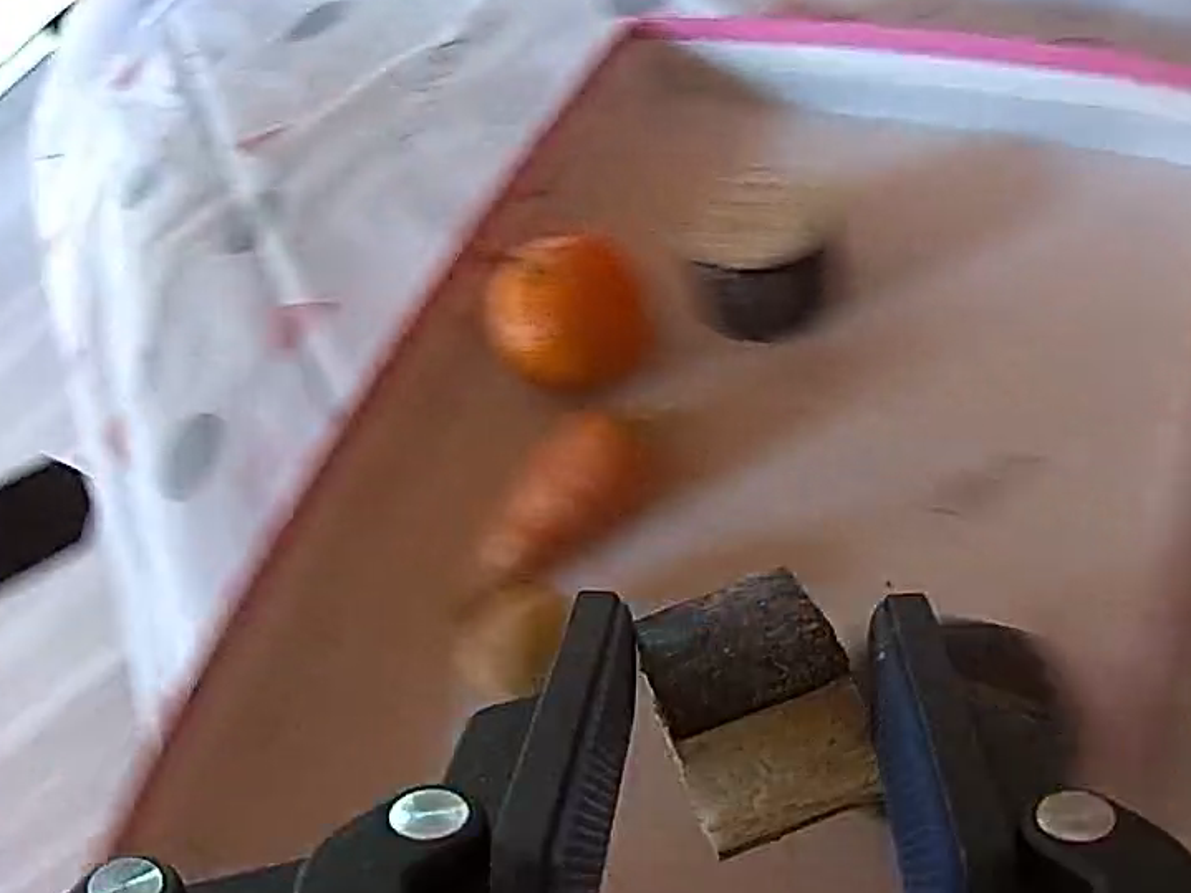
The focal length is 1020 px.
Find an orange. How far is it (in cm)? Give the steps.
Location: (564, 304)
Edge pixels: (488, 334), (642, 295)
Size in pixels = sqrt((642 - 488)^2 + (334 - 295)^2) = 159 px
Actual size ≈ 4.0 cm
Depth = focal length * actual size / size in pixels = 1020 * 4.0 / 159 = 25.7 cm
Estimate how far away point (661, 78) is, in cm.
31.6
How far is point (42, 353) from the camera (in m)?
1.27
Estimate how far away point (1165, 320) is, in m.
0.23
